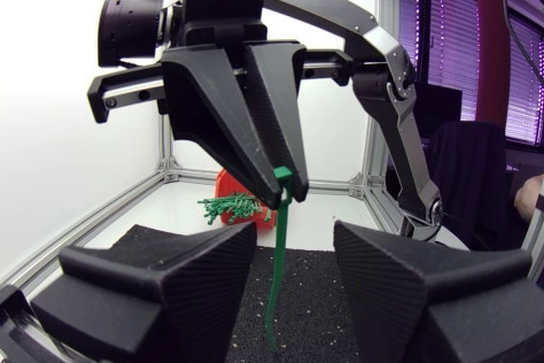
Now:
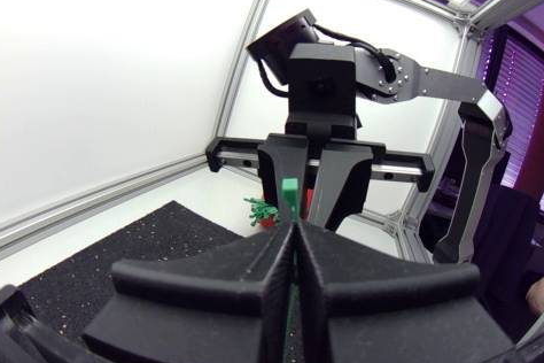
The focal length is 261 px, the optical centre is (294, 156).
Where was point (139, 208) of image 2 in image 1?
[108, 239]
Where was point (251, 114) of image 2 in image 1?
hidden
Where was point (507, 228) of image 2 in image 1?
[477, 160]
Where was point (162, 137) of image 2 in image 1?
[110, 167]
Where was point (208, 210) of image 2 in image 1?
[171, 225]
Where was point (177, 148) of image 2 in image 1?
[128, 175]
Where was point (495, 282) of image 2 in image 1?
[482, 216]
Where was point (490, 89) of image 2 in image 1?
[425, 35]
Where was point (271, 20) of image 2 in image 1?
hidden
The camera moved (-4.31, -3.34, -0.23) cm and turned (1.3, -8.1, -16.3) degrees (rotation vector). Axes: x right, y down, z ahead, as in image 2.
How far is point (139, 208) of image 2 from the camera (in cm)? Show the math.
Match in image 1: (108, 239)
Lens distortion: too large to triangulate
Depth by eye ≈ 50.2 cm
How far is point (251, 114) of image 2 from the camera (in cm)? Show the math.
Match in image 1: hidden, so can't triangulate
Depth by eye ≈ 89.4 cm
